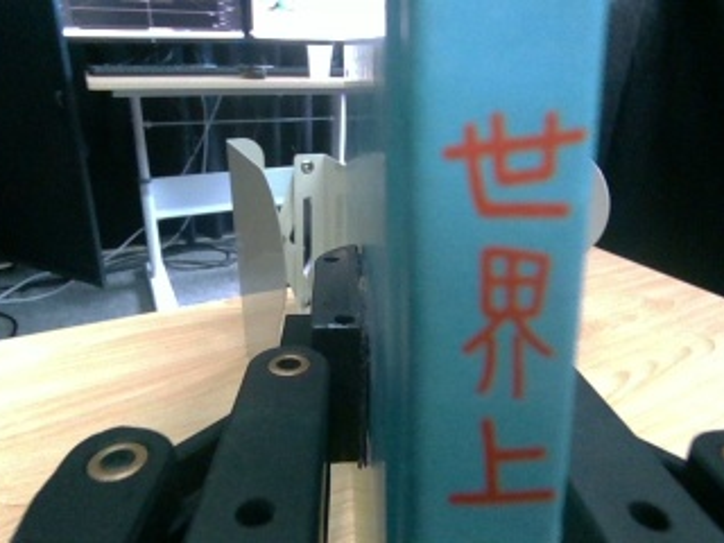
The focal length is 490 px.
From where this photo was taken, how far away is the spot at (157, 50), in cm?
157.6 cm

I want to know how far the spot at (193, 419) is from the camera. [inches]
12.7 in

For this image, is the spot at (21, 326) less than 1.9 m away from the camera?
Yes

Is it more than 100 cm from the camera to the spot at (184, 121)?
Yes

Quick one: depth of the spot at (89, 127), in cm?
168.2 cm

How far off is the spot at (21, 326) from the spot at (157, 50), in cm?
98.9 cm

